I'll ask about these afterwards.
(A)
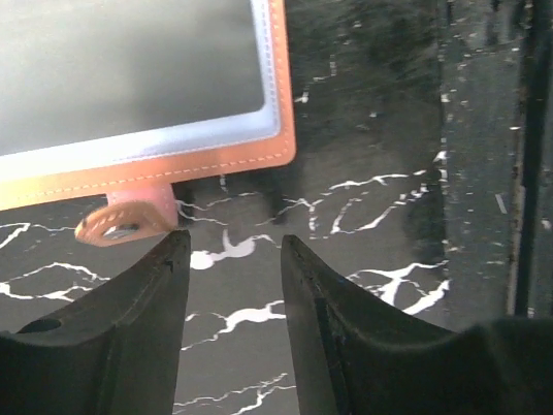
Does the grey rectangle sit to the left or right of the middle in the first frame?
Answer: left
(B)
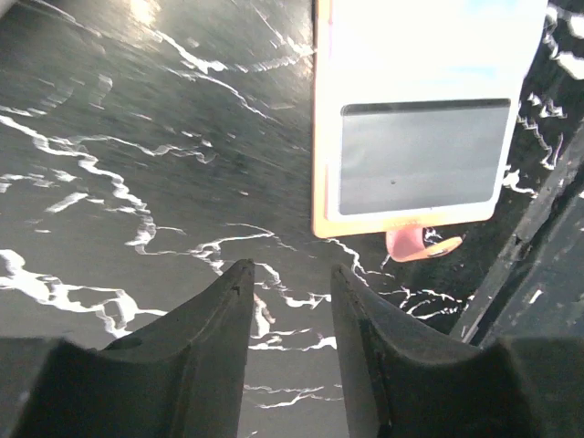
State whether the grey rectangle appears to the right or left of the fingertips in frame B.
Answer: right
